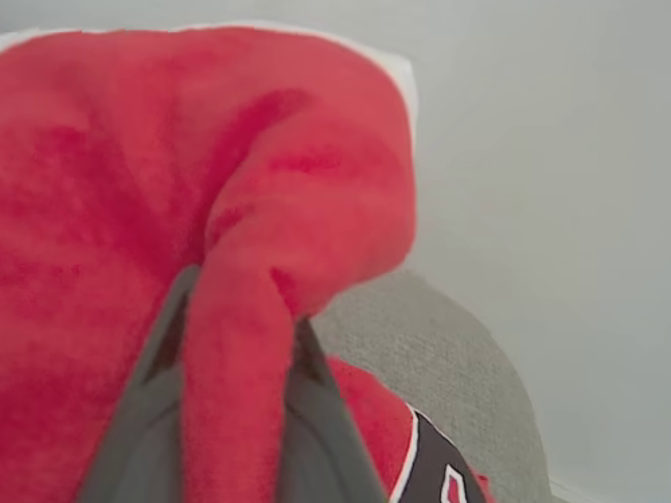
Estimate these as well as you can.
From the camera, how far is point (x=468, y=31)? Roughly 37.7 centimeters.
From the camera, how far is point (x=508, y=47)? Roughly 38.1 centimeters.
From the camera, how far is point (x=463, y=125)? Roughly 41.6 centimeters.
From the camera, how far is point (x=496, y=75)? Roughly 39.2 centimeters.
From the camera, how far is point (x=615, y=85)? Roughly 39.2 centimeters.
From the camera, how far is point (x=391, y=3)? Roughly 36.9 centimeters.
